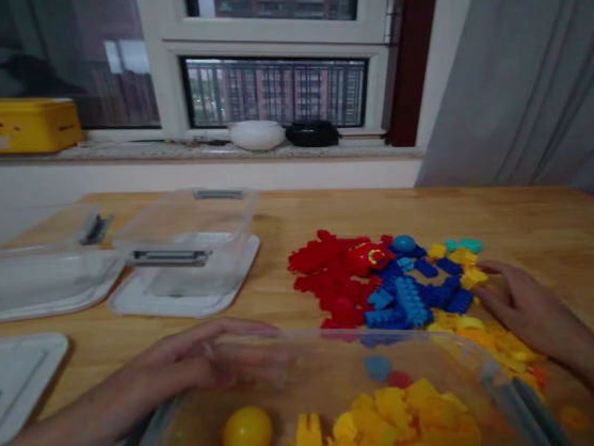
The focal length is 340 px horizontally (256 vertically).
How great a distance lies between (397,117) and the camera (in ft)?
2.578

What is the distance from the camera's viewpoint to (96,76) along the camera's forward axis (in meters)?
2.876

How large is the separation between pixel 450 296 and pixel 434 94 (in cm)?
61.1

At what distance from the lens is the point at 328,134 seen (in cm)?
83.4

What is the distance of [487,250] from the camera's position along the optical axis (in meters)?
0.632

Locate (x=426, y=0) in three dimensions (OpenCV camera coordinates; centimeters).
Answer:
(28.1, -63.8, 61.2)

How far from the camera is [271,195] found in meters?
0.884

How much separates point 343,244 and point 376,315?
0.611ft

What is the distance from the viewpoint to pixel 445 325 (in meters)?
0.446

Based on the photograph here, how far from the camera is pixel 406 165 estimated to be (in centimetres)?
88.3

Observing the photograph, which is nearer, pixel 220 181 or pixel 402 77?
pixel 402 77

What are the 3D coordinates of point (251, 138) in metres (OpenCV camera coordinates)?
(-0.113, -0.275, 0.810)

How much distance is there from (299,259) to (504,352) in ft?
0.987

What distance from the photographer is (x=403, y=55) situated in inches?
27.08

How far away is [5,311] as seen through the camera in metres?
0.511

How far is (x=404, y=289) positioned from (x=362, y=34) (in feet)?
2.630

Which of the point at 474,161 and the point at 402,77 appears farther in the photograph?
the point at 474,161

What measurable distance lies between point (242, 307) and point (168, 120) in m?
0.710

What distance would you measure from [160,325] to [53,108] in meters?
0.717

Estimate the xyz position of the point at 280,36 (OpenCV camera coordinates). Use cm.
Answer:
(-4.5, -62.3, 75.9)
